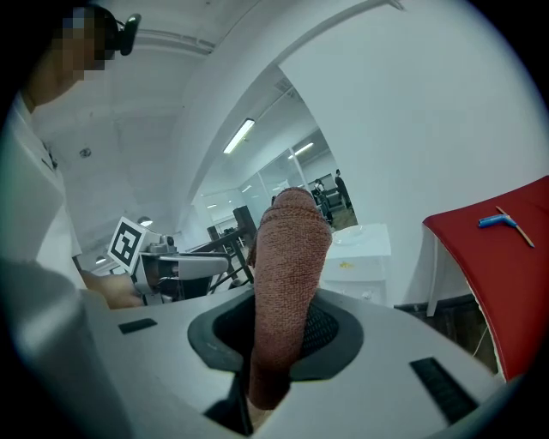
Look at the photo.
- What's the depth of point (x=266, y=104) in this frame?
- 2.00 m.
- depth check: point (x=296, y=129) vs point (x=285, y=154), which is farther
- Point (x=285, y=154).
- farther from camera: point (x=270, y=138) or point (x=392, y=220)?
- Point (x=270, y=138).
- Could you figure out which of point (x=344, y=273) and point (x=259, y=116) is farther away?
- Point (x=259, y=116).
